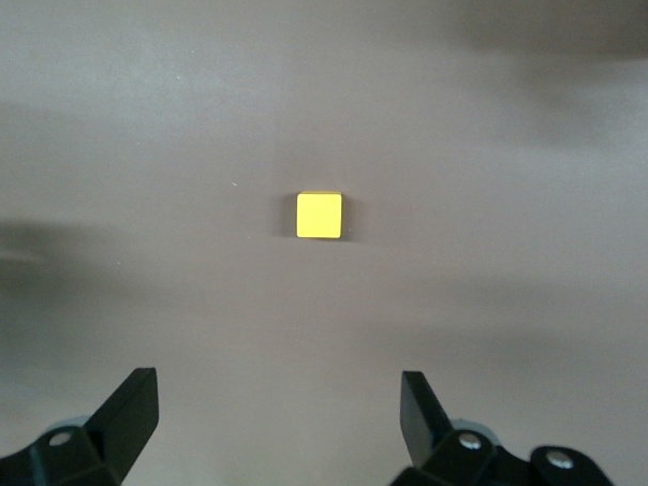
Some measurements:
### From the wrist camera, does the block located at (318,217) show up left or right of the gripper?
Right.

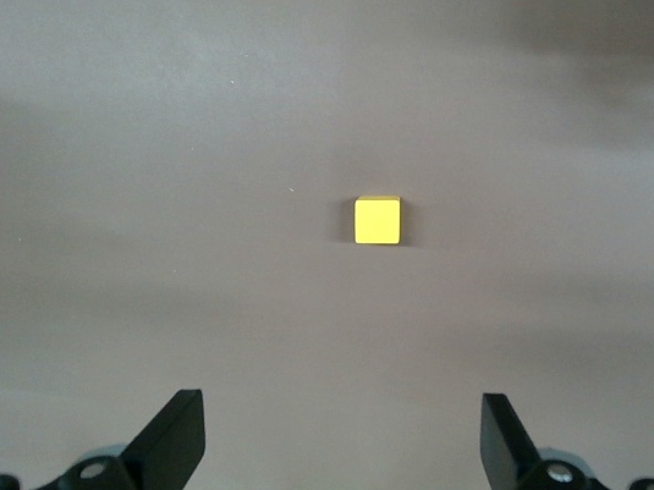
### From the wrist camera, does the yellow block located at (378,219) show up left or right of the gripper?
Right.

